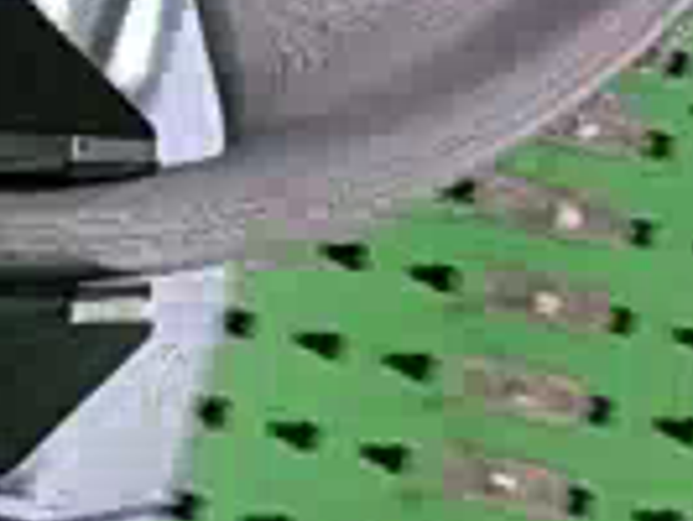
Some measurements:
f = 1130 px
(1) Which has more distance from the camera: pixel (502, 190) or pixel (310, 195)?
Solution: My answer is pixel (502, 190).
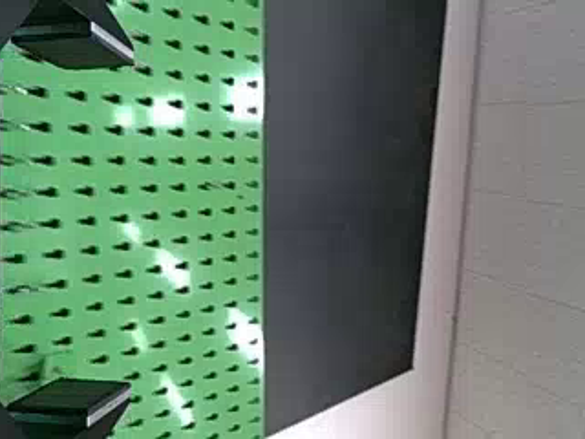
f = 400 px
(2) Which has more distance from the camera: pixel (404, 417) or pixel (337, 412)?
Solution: My answer is pixel (404, 417).
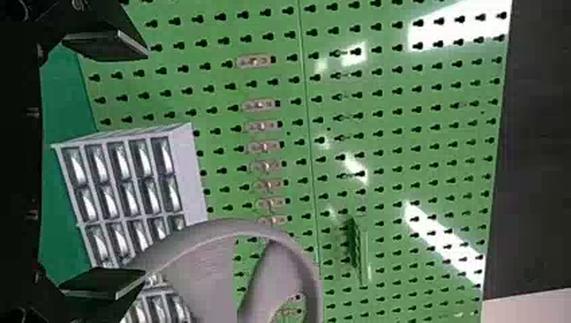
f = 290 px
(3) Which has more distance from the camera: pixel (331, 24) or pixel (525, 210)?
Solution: My answer is pixel (525, 210).
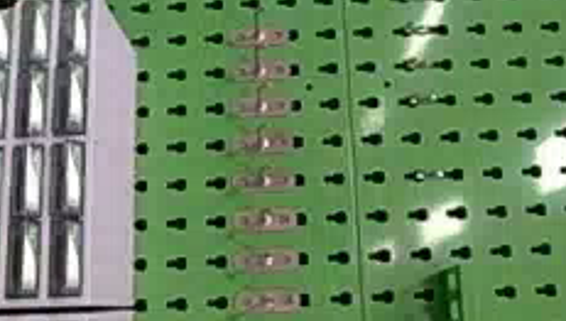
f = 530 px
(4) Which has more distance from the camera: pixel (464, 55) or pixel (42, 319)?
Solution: My answer is pixel (464, 55).
